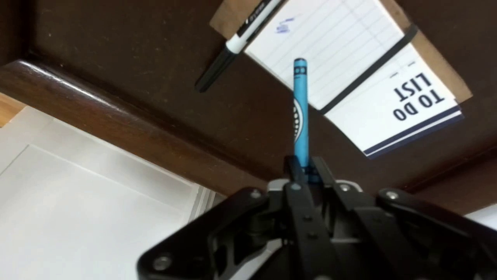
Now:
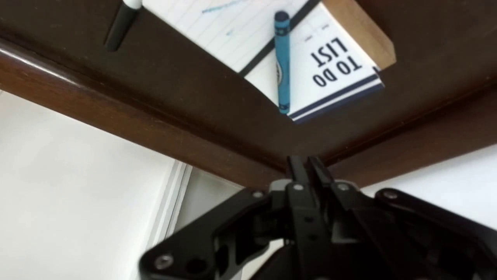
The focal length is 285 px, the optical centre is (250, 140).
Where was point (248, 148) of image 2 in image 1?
hidden
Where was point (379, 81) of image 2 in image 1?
[459, 112]
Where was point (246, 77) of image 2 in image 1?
[326, 114]
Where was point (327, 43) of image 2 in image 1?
[411, 79]
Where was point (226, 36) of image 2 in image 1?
[316, 76]
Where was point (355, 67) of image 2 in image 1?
[438, 100]
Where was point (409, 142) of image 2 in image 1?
[476, 178]
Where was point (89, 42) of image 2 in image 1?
[173, 87]
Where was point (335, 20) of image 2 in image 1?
[421, 57]
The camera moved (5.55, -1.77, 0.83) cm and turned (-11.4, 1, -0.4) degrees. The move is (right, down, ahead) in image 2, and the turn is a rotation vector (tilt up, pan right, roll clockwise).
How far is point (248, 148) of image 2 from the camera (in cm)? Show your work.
Same point in image 1: hidden, so can't triangulate
Depth by eye ≈ 32.1 cm
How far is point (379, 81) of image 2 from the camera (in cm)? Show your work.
Same point in image 1: (459, 112)
Lens distortion: small
With the camera's turn undone = (459, 112) rotated by (11.4, -1, 0.4) degrees = (460, 55)
Parallax in x = 460 - 379 = 81 px
Pixels from centre = 460 - 250 = 210 px
Depth = (focal length * move right - pixels from centre * move ahead) / parallax = (285 * 5.55 - 210 * 0.83) / 81 = (1581.75 - 174.3) / 81 = 1407.45 / 81 = 17.4 cm
